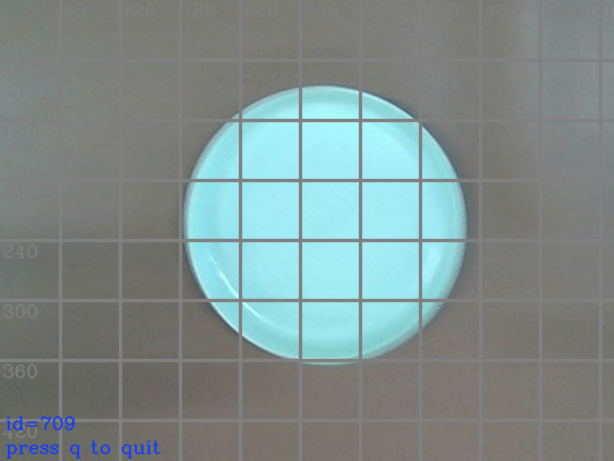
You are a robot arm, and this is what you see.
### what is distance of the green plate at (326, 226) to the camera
0.466 meters

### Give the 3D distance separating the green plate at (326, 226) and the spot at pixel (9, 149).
0.219 meters

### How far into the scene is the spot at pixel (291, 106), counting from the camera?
0.456 meters

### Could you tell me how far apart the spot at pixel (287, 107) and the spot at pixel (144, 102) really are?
0.095 meters

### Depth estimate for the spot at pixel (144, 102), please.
0.461 meters

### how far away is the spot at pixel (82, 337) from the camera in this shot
0.481 meters

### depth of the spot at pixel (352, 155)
0.460 meters

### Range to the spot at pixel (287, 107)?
0.457 meters

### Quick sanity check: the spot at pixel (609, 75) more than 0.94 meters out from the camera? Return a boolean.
False

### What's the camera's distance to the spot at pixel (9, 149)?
0.466 meters

